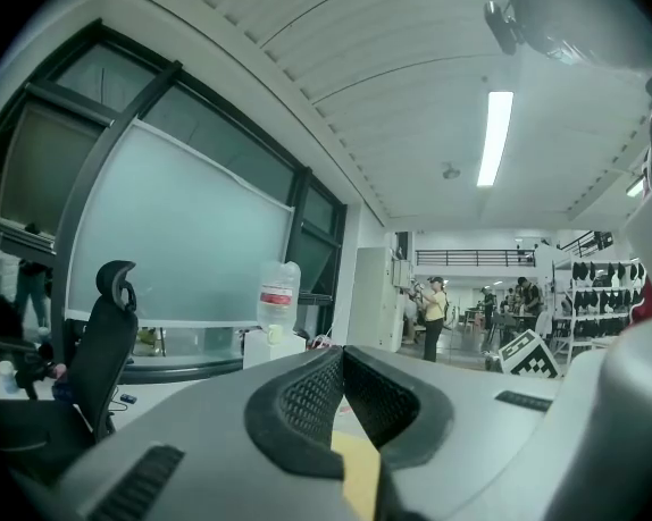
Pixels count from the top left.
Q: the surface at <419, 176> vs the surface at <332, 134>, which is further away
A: That's the surface at <419, 176>.
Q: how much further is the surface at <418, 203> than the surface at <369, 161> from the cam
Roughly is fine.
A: Just about 65 centimetres.
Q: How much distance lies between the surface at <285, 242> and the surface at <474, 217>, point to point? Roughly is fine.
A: Approximately 323 centimetres.
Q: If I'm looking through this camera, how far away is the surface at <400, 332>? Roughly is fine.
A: The surface at <400, 332> sits about 274 centimetres away.
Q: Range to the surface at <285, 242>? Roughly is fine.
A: I'd say 175 centimetres.
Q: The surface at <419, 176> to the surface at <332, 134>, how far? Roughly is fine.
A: The distance is about 130 centimetres.
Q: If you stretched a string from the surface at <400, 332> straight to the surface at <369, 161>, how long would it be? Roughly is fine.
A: The distance is about 277 centimetres.
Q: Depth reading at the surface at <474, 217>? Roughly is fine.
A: That's 246 centimetres.
